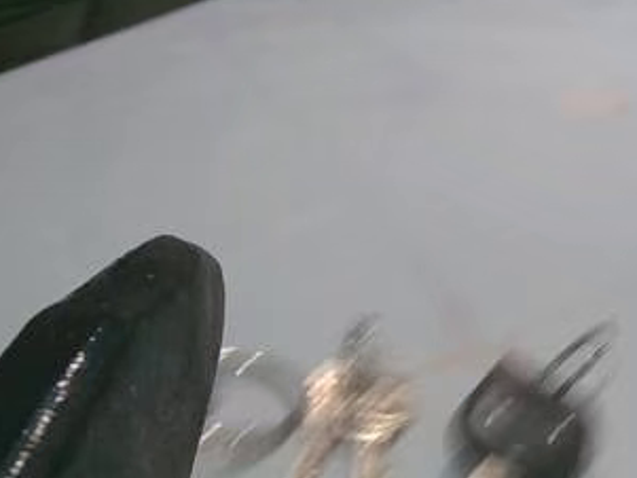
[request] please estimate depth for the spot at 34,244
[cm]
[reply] Approximately 35.2 centimeters
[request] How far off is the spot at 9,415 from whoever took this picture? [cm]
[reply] Approximately 6.6 centimeters
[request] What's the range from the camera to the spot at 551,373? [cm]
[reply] Approximately 24.5 centimeters
